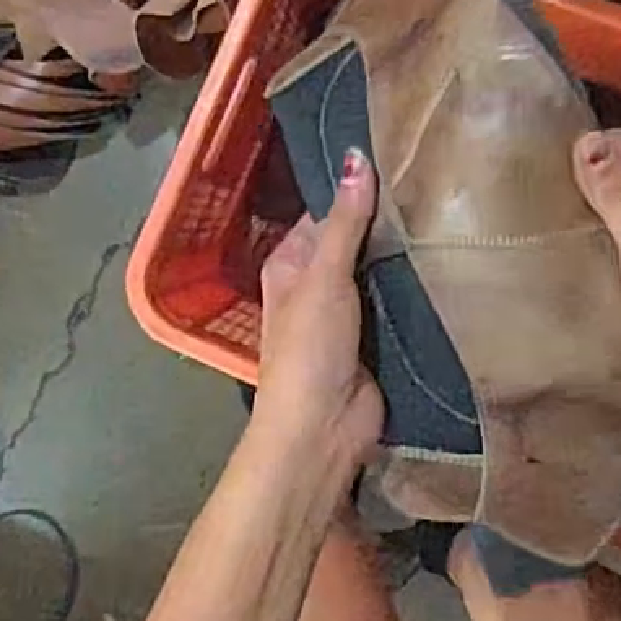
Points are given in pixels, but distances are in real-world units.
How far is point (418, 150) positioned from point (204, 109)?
0.302 m

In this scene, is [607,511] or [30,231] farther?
[30,231]

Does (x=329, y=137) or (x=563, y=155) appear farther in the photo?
(x=329, y=137)

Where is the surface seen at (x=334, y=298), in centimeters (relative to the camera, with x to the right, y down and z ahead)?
(1.0, -0.6, 40.7)

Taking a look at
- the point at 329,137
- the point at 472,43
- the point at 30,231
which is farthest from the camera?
the point at 30,231

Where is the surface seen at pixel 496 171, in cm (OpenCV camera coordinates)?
(7.8, -5.9, 38.5)

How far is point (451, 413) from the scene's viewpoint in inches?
16.81

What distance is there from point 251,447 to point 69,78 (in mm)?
886

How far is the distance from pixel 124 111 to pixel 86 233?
0.182m

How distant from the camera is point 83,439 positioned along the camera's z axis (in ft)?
4.328

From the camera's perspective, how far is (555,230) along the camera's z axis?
1.274 ft

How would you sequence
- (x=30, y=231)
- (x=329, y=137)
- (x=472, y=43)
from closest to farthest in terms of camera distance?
(x=472, y=43)
(x=329, y=137)
(x=30, y=231)

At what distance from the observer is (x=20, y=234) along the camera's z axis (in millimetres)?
1265

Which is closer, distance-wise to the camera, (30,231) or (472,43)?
(472,43)

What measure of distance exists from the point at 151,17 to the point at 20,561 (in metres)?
0.865

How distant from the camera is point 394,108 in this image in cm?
41.4

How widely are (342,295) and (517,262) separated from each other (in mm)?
76

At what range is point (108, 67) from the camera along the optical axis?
2.910ft

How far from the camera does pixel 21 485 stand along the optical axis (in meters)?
1.308

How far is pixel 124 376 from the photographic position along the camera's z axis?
4.344 feet

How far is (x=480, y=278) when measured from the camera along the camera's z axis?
399 mm

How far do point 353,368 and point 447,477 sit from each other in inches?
3.07

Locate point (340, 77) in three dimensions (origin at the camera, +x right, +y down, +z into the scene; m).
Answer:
(0.015, -0.118, 0.450)
